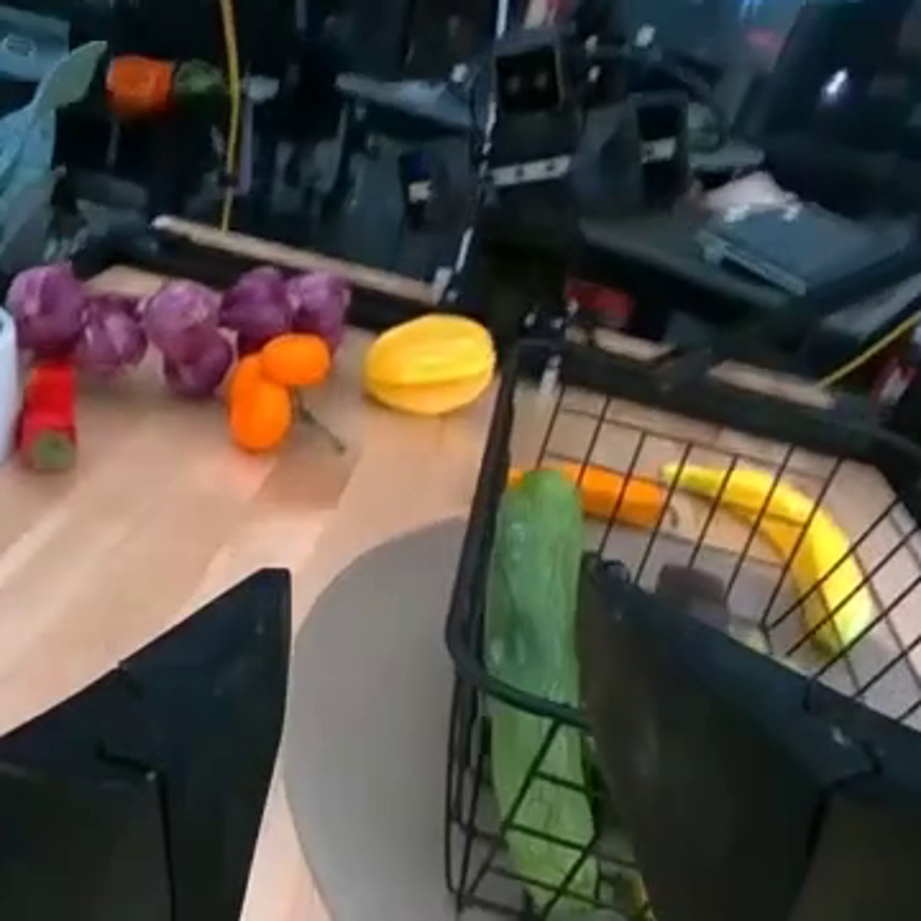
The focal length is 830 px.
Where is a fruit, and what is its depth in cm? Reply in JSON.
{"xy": [433, 359], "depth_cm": 59.6}
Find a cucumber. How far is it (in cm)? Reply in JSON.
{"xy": [541, 510], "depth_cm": 33.2}
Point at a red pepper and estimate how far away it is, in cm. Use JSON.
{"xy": [44, 443], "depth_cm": 46.3}
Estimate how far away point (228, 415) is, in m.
0.55
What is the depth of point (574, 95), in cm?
51.9
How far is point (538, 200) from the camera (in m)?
0.54
